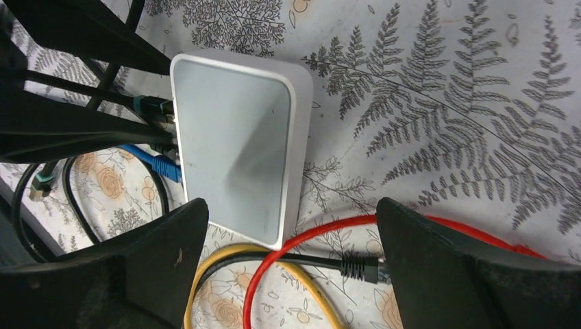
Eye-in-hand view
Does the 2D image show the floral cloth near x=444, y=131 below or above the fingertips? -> above
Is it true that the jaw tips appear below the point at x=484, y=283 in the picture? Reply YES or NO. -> NO
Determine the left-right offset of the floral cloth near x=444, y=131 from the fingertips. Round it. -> 8 cm to the right
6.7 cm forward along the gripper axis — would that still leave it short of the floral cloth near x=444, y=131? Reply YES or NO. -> NO
